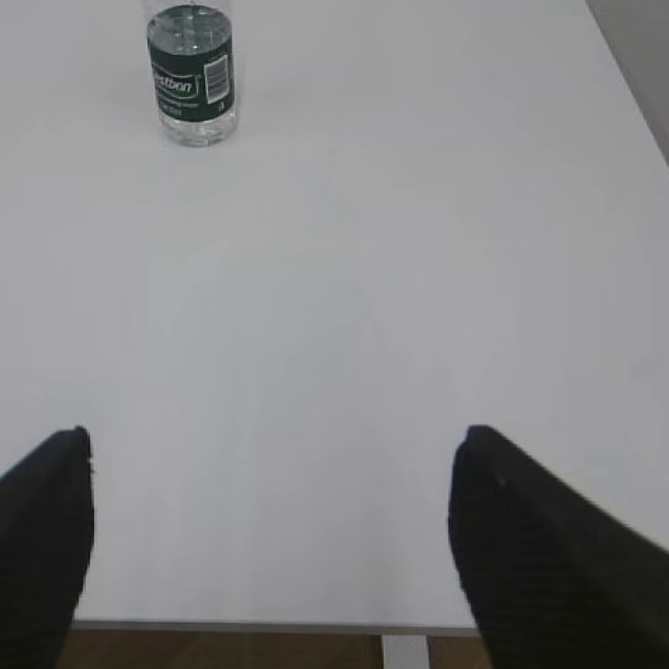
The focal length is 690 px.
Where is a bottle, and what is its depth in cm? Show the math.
Location: (190, 26)
Edge pixels: (152, 71), (232, 66)
Apparent size = √((232 - 152)² + (71 - 66)²) = 80 px
Actual size ≈ 5.5 cm
Distance from the camera = focal length · actual size / apparent size = 690 · 5.5 / 80 = 47.4 cm
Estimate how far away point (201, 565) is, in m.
0.329
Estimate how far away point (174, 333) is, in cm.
41.1
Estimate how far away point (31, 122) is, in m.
0.533
